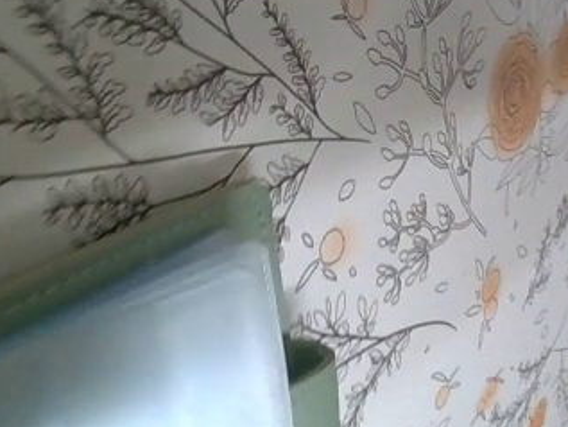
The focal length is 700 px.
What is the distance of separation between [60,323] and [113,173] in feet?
0.088

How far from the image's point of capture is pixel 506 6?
204 millimetres

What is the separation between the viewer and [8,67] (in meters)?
0.105

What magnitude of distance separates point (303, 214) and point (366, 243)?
27 millimetres

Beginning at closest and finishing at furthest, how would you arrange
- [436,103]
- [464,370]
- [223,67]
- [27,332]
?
1. [27,332]
2. [223,67]
3. [436,103]
4. [464,370]

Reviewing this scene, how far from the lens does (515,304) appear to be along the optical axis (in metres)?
0.255

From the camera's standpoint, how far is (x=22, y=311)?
4.13 inches

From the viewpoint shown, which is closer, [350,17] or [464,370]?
[350,17]

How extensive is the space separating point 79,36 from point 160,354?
0.167ft

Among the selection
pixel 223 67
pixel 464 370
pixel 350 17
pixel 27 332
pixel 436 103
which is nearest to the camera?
pixel 27 332

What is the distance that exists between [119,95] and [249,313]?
44mm

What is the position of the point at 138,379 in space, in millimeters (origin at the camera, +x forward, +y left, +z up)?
(116, 23, -27)

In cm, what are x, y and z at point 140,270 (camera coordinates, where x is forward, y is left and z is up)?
(11.7, 2.3, -0.9)

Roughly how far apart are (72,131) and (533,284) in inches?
8.05

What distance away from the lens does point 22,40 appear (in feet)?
0.346

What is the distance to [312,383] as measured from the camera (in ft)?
0.493

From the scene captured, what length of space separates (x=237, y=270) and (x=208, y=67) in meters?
0.037

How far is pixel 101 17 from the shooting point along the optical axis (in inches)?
4.46

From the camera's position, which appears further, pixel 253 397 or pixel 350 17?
pixel 350 17

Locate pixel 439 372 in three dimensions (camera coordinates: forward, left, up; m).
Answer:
(0.220, -0.051, -0.052)

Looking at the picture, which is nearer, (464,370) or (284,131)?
(284,131)

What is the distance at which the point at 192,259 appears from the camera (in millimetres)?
122

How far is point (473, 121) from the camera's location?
0.205 meters
